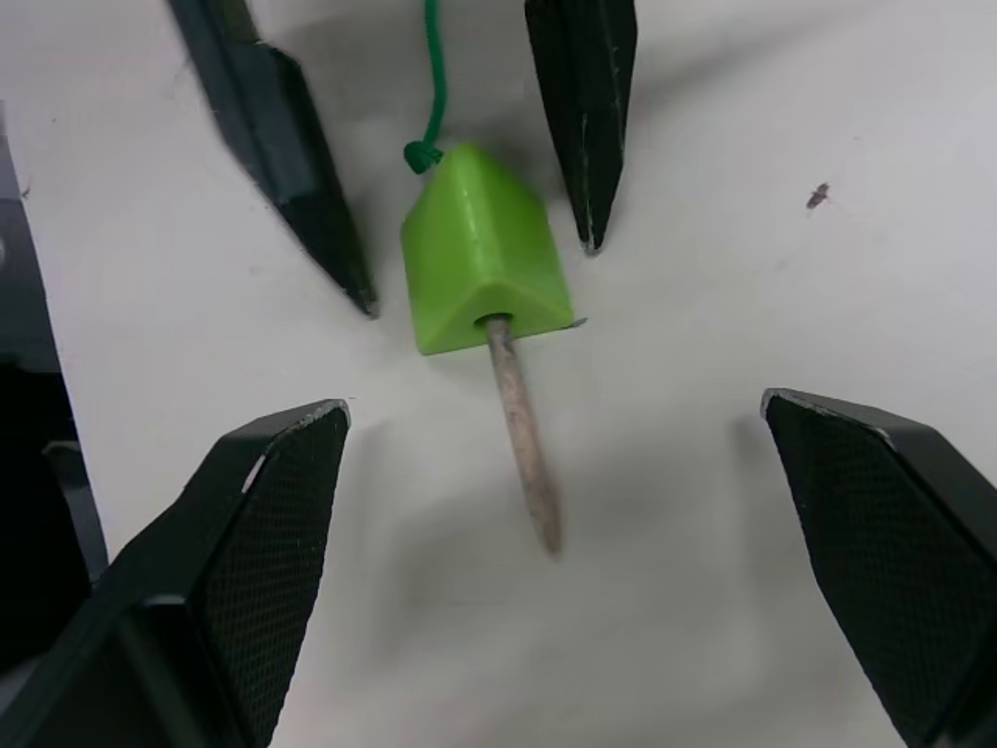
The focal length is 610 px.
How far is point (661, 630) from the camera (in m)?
0.106
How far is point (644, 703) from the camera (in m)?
0.102
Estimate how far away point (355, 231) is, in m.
0.132
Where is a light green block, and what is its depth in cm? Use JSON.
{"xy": [479, 248], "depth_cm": 10.1}
